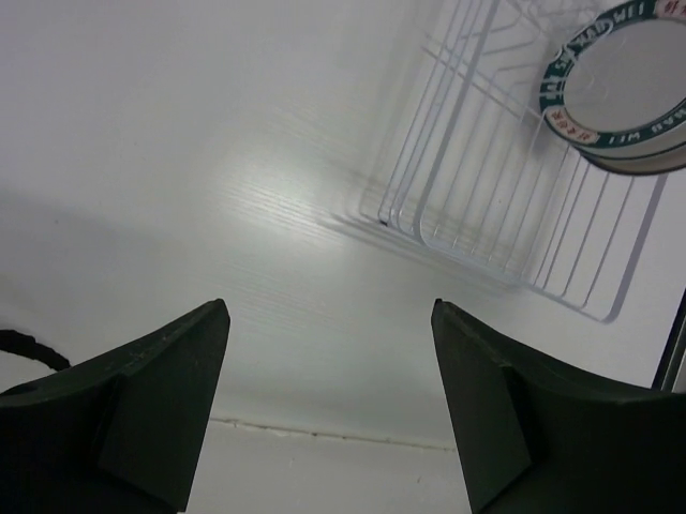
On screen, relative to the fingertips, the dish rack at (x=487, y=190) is higher.
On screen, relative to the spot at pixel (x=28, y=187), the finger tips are lower.
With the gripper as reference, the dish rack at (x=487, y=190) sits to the right.
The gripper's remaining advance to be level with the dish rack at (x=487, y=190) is 31cm.
